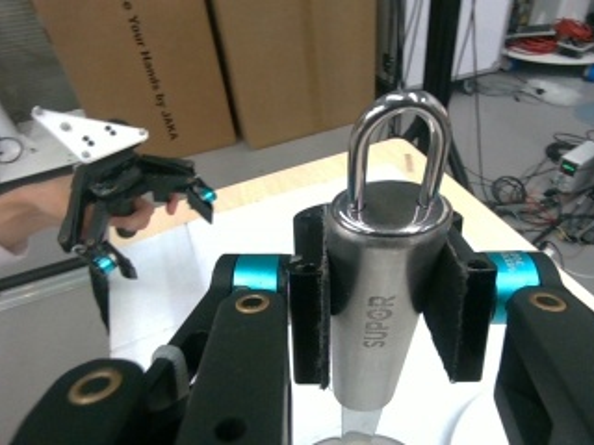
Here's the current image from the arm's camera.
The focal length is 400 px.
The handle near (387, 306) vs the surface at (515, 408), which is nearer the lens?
The surface at (515, 408).
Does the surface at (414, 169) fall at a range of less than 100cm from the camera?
Yes.
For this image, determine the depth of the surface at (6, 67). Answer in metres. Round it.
About 2.18m.
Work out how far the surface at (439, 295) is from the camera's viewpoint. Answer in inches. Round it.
About 4in.
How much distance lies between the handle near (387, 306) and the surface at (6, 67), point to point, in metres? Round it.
About 2.70m.
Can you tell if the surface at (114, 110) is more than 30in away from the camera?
Yes.
